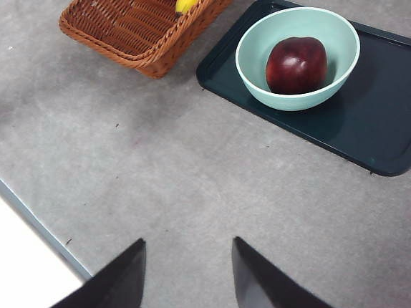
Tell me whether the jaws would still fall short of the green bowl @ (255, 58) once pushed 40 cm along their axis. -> No.
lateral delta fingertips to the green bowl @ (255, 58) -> 0.077 m to the right.
